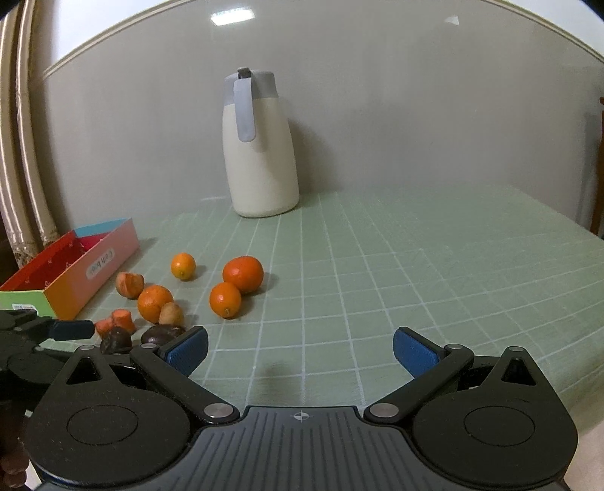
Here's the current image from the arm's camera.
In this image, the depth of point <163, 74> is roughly 19.4 in.
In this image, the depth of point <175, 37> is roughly 17.8 in.
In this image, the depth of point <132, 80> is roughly 19.3 in.
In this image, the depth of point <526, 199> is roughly 18.4 in.
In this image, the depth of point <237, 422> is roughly 2.1 in.
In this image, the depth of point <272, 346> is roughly 8.6 in.
